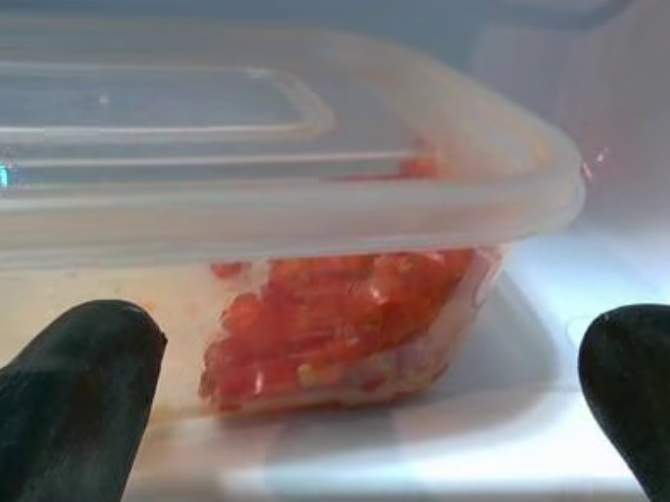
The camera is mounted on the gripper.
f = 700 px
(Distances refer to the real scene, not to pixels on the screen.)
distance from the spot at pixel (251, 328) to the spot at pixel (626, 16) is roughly 22.5cm
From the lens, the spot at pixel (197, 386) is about 14.0cm away.
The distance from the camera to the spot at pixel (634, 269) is 22.2cm.
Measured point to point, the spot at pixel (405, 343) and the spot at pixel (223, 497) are 4.8cm apart.
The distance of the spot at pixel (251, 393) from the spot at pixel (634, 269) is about 14.2cm.
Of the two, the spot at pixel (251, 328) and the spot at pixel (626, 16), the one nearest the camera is the spot at pixel (251, 328).
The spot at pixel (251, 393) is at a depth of 14.1cm.
